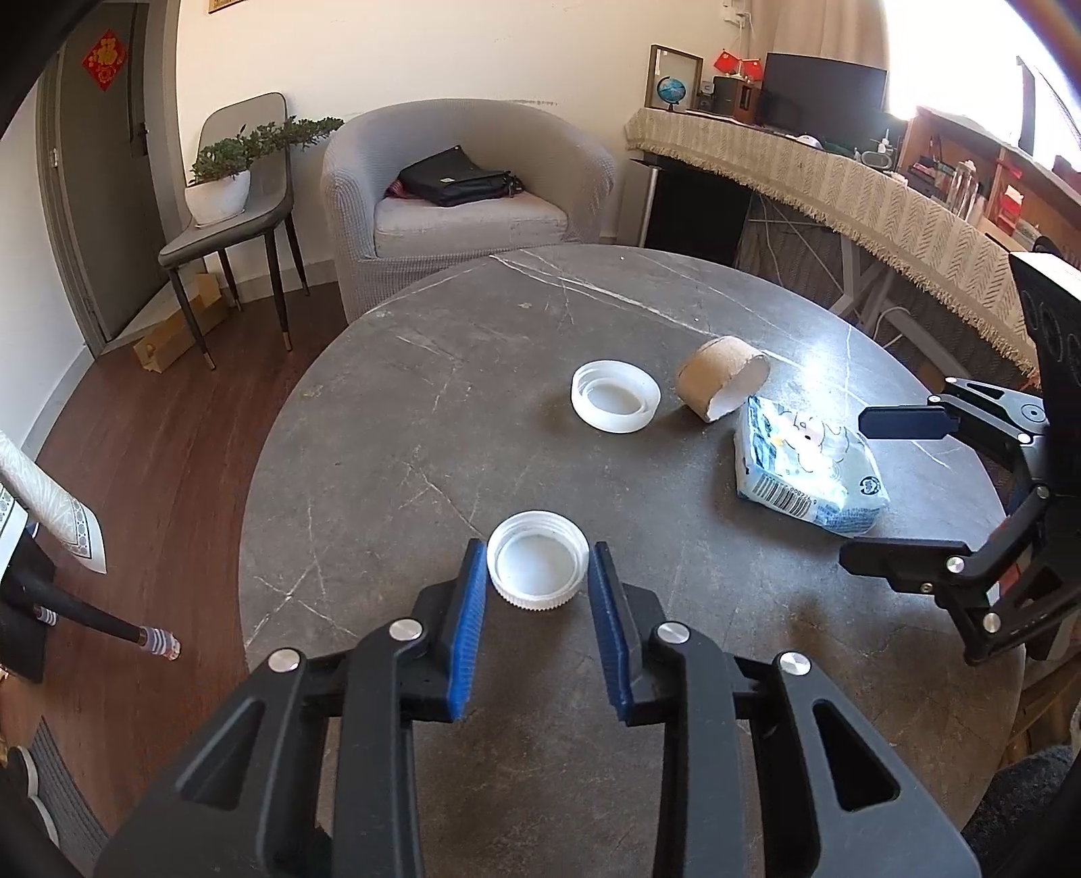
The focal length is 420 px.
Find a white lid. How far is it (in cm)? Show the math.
Location: (538, 553)
Endpoints: (538, 510), (538, 610)
Apparent span = 610 − 510 = 100 px
True span ≈ 3.2 cm
Distance from the camera = focal length × true span ÷ apparent span = 420 × 3.2 ÷ 100 = 13.4 cm
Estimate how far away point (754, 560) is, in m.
0.137
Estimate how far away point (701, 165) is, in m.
1.005
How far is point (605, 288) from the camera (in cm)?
27.7
